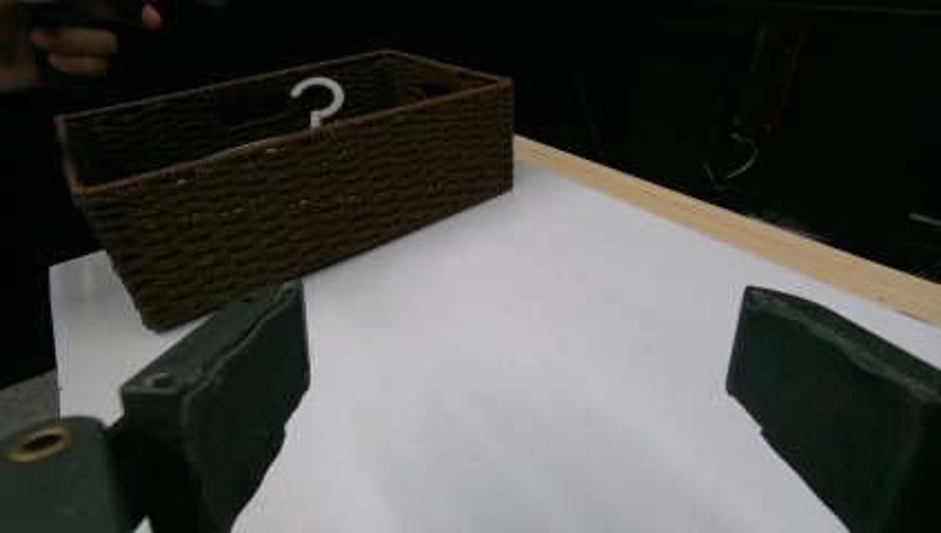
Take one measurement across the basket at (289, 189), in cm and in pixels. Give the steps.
Physical size ≈ 38.1 cm
Opposite edges: (92, 227), (512, 140)
Apparent size = √((512 - 92)² + (227 - 140)²) = 429 px
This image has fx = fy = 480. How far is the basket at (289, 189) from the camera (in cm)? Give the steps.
Distance from the camera = focal length × physical size / apparent size = 480 × 38.1 / 429 = 42.6 cm
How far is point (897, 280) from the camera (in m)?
0.410
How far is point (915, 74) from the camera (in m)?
1.110
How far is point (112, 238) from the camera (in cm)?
34.6
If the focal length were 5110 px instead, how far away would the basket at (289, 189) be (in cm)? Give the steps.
Distance from the camera = focal length × physical size / apparent size = 5110 × 38.1 / 429 = 453.8 cm
